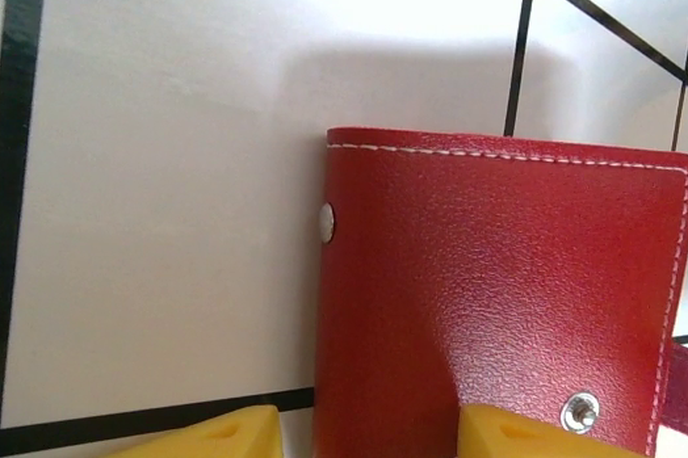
Prompt: Work out how the tool tip must move in its own frame to touch the wallet.
Response: To get to the wallet: 0.023 m right, 0.027 m up and 0.010 m forward.

